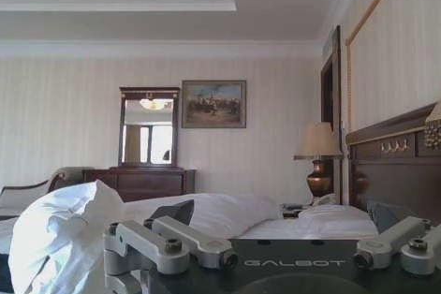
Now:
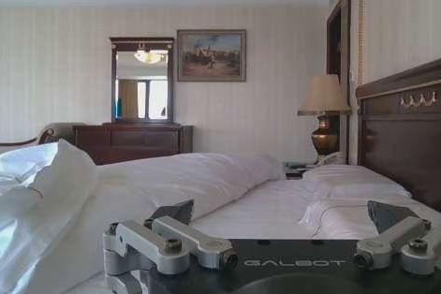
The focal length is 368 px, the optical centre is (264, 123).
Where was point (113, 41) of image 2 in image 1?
[123, 91]
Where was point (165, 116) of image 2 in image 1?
[168, 161]
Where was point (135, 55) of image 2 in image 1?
[140, 102]
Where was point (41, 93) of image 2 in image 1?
[53, 138]
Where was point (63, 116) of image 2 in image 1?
[72, 161]
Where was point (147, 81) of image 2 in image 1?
[150, 127]
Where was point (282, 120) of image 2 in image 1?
[280, 164]
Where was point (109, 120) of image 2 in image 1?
[115, 164]
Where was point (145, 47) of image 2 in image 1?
[152, 96]
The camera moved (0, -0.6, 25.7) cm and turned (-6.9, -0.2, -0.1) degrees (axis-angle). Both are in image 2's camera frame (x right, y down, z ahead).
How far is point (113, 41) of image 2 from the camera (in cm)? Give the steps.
Match in image 1: (123, 91)
Lens distortion: small
Corrected for the turn = (123, 91) rotated by (6.9, 0.2, 0.1) degrees = (122, 45)
Disparity in x = 122 - 113 = 9 px, too small to triangulate
Depth by eye ≈ 415.2 cm
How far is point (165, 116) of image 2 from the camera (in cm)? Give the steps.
Match in image 1: (168, 161)
Lens distortion: small
Corrected for the turn = (168, 161) rotated by (6.9, 0.2, 0.1) degrees = (170, 116)
Disparity in x = 170 - 165 = 5 px, too small to triangulate
Depth by eye ≈ 421.6 cm
